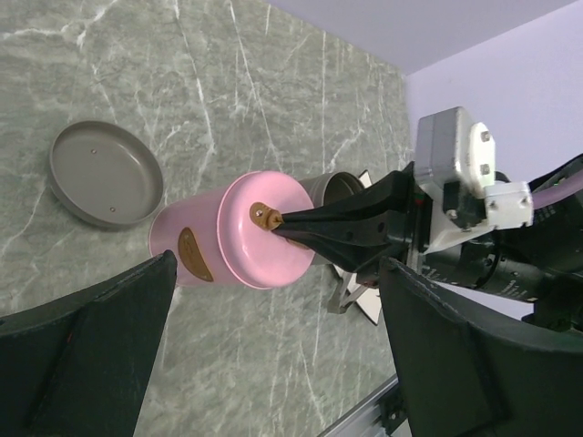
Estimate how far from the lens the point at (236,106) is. ~514 millimeters
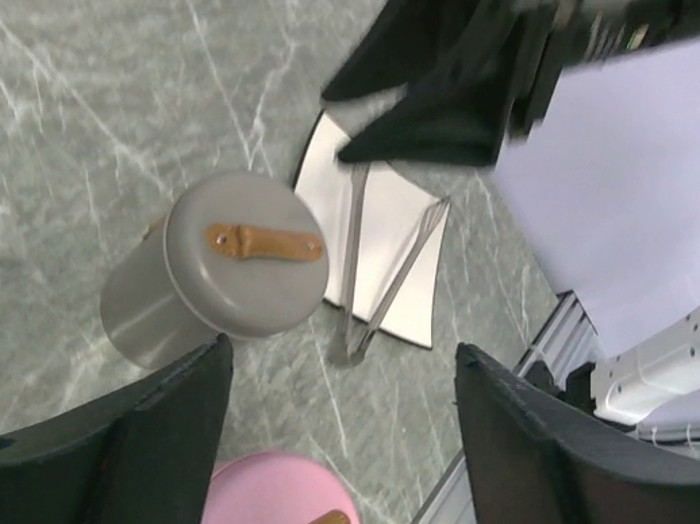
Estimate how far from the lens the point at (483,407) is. ~113 millimeters
